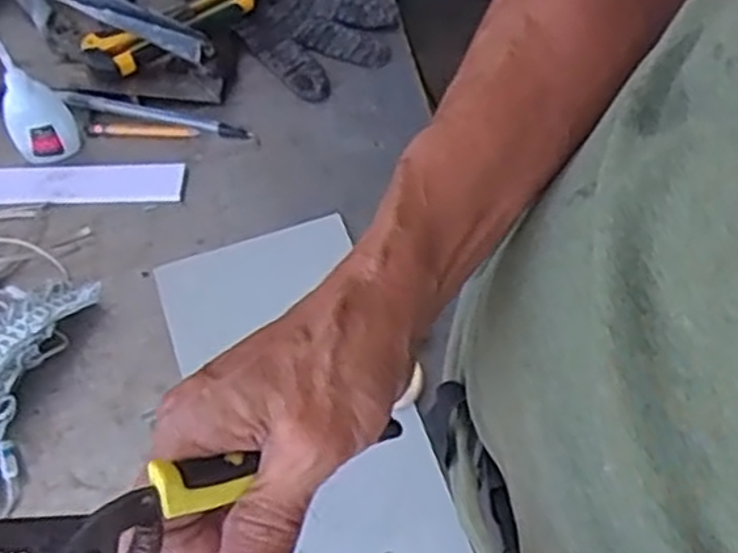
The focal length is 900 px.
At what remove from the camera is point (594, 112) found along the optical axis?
0.383 m

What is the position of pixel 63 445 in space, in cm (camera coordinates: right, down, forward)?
(-19.5, 10.9, 57.9)

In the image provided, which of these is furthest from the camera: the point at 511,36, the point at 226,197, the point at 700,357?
the point at 226,197

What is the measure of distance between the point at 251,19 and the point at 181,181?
0.158 metres

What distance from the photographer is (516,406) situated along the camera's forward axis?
1.103ft

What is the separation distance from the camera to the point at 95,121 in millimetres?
700

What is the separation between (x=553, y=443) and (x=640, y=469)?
4.3cm

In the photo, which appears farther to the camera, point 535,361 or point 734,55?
point 535,361

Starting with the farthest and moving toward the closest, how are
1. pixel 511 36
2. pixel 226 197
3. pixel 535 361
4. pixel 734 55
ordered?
pixel 226 197
pixel 511 36
pixel 535 361
pixel 734 55

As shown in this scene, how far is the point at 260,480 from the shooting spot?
0.305 metres

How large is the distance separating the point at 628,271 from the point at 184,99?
489mm

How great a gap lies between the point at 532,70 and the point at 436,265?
0.302 ft

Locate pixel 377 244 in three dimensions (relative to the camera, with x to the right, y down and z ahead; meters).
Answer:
(0.003, -0.012, 0.332)

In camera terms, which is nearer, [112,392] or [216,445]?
[216,445]

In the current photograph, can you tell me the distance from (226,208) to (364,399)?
382 millimetres

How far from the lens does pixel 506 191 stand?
1.194 feet

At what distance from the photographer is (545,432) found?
0.322 m

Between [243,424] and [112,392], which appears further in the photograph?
[112,392]

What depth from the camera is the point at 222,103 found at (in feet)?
2.313

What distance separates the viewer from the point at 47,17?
74.0cm

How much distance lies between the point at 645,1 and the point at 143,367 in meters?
0.389

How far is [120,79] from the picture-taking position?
0.702 meters

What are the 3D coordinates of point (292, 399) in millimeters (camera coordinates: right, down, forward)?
(-25, 41, 298)
